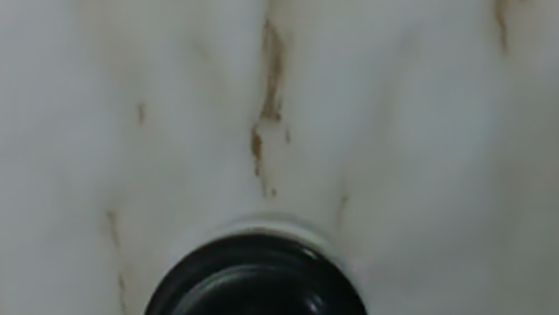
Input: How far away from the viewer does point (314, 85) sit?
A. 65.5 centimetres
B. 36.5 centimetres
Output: B
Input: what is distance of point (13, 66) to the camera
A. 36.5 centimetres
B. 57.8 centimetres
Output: A
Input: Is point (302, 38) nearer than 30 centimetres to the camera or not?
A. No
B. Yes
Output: A
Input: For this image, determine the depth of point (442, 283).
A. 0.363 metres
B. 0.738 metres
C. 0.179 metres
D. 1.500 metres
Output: A
